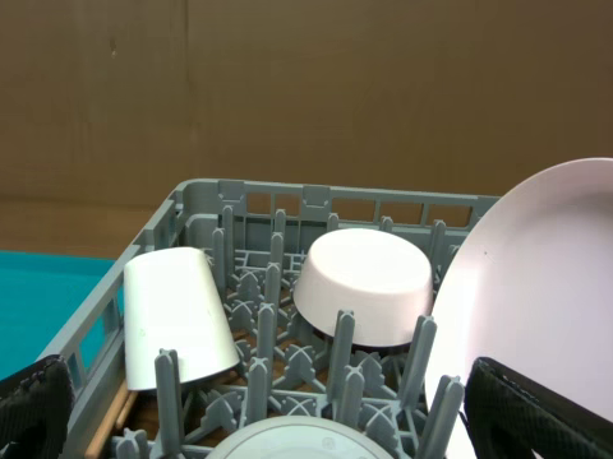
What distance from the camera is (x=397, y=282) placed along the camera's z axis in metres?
0.312

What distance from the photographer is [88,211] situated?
1.977 feet

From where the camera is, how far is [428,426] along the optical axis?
25.0cm

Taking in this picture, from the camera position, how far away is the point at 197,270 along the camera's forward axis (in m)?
0.276

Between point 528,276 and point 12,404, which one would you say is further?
point 528,276

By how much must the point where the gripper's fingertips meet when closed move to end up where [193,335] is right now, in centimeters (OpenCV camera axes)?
(-6.2, 3.3, 16.1)

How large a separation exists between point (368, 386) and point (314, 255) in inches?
4.22

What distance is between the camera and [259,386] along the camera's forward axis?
0.747 feet

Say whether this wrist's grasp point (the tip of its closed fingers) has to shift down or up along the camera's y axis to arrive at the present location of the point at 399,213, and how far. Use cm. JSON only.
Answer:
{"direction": "up", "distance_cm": 5.3}

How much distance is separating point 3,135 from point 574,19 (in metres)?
0.778

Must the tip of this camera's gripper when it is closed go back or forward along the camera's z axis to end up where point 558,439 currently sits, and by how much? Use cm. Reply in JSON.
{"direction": "back", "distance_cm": 2.4}

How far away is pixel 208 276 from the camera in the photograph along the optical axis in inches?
11.20

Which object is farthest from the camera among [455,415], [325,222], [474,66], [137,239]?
[474,66]

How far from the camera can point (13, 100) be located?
0.546m

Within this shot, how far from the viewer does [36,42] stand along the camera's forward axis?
515mm

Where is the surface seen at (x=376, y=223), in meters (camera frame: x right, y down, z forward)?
(0.076, -0.006, 0.471)

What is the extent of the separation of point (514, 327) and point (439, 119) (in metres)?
0.360

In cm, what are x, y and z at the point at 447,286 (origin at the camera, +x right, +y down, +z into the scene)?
(10.4, 4.2, 32.0)

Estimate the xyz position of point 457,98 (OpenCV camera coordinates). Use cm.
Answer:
(19.7, -17.2, 56.2)

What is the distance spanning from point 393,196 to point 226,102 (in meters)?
0.262

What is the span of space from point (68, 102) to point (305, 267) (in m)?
0.445

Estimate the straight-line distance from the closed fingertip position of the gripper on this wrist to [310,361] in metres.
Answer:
0.234

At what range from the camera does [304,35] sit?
52.2cm

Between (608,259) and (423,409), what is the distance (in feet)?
0.493

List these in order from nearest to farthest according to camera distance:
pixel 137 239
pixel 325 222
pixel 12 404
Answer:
1. pixel 12 404
2. pixel 137 239
3. pixel 325 222

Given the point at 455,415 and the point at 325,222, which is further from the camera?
the point at 325,222

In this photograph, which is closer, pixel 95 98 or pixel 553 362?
pixel 553 362
